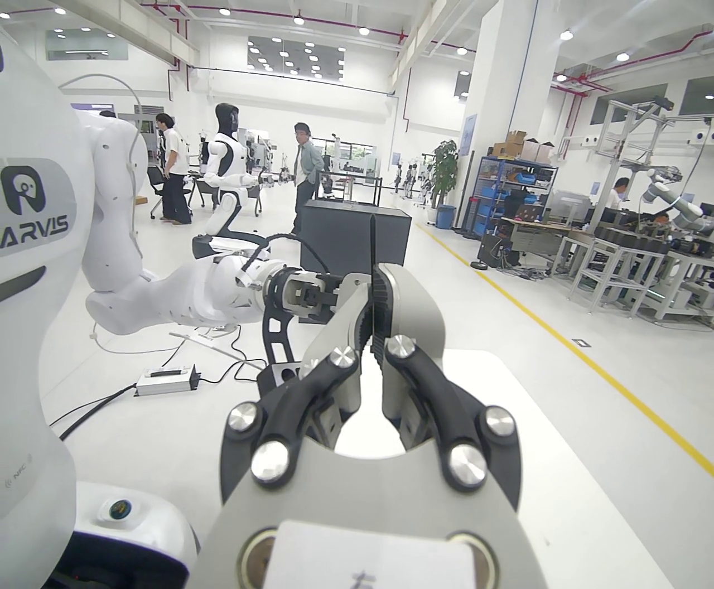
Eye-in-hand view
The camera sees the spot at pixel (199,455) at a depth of 41.3 in.
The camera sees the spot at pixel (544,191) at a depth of 164.7 in.
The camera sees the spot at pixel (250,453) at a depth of 2.5 in.
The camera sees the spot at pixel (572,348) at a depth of 87.6 in.
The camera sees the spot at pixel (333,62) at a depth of 231.7 in.
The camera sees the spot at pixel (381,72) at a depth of 236.6 in.
